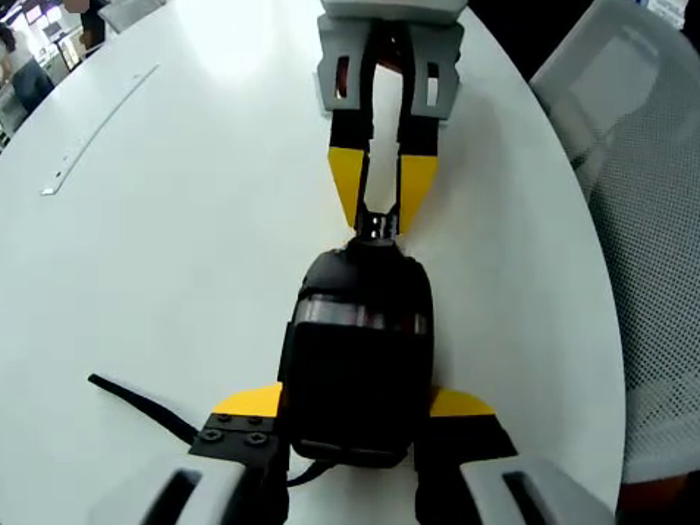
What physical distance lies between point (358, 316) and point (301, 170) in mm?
174

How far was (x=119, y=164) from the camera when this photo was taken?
0.853 ft

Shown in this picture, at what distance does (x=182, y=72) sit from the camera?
35.5 cm

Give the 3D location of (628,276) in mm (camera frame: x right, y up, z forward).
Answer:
(237, -16, 186)

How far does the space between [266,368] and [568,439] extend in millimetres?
187

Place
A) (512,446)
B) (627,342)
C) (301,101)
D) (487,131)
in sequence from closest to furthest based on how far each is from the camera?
(512,446)
(627,342)
(487,131)
(301,101)

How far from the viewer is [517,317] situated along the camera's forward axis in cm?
17.1

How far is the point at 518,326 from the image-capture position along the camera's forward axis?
0.169 meters

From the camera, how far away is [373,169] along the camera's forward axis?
0.231 meters

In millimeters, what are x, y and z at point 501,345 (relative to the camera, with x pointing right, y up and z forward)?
(89, -50, 164)

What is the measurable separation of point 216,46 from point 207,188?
362 mm

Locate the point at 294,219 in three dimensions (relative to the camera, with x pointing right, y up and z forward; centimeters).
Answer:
(-3.9, 3.0, 21.1)

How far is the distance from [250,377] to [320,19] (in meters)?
0.212

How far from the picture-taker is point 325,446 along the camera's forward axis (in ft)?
0.280

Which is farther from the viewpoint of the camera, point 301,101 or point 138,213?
point 301,101

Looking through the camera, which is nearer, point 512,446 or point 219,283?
point 512,446

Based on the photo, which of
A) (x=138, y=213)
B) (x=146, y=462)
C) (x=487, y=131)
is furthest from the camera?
(x=487, y=131)

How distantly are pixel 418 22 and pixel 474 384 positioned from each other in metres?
0.208

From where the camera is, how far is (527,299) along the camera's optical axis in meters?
0.176

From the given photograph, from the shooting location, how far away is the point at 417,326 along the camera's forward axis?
8.6 centimetres

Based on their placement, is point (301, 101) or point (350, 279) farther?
point (301, 101)

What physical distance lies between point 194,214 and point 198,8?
2.959 ft

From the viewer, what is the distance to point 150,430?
14.4 centimetres
